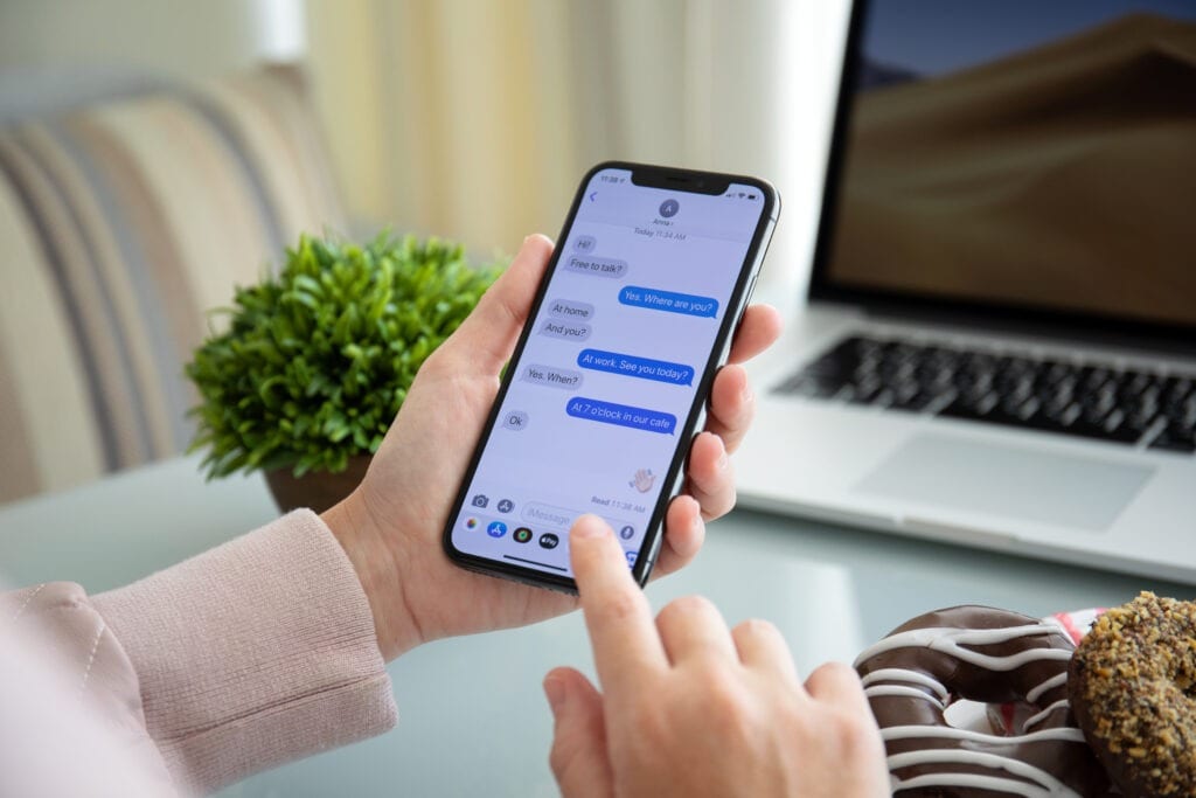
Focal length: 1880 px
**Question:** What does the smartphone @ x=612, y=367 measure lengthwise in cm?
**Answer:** It's 15.4 centimeters long.

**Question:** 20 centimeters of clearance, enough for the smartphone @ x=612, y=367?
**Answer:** yes

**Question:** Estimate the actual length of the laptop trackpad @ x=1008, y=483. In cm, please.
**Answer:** It comes to about 10.6 centimeters.

